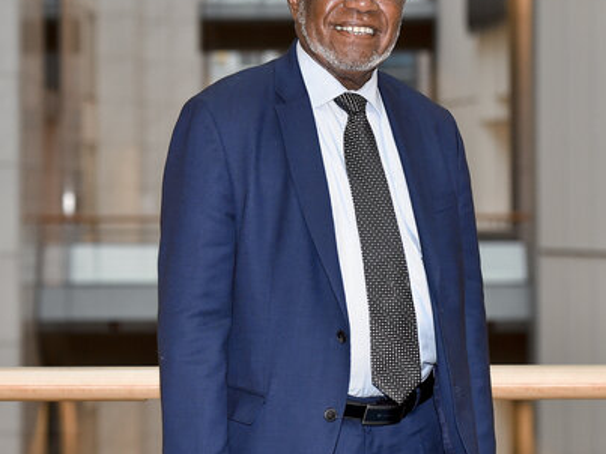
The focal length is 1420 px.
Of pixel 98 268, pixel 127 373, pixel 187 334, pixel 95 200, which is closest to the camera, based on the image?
pixel 187 334

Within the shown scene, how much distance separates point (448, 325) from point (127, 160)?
2290 centimetres

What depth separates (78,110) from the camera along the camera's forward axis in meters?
23.3

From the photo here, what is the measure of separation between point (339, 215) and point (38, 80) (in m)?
18.5

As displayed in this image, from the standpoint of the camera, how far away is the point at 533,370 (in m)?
3.52

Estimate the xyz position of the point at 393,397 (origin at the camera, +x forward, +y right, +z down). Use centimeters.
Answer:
(242, 15, 29)

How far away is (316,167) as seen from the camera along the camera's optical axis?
2475 mm

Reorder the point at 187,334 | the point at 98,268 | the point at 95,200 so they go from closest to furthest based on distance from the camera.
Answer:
the point at 187,334
the point at 98,268
the point at 95,200

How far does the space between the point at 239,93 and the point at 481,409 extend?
731 millimetres

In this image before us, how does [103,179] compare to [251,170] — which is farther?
[103,179]

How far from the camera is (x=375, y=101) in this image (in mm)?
2630

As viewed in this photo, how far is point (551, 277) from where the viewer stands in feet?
69.0

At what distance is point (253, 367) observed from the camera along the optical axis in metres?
2.42

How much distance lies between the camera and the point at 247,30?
25.6 metres

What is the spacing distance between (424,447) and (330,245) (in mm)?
401

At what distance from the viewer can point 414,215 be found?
2564 millimetres

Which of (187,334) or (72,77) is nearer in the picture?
(187,334)

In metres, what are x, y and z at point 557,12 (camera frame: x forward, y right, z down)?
(20.84, 3.72, -3.13)

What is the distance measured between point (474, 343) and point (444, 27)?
24905mm

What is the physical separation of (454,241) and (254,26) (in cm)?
2313

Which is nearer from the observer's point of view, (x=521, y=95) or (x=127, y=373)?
(x=127, y=373)

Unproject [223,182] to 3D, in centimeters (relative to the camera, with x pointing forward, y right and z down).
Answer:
(240, -14, -8)

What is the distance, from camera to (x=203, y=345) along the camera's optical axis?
2331 mm
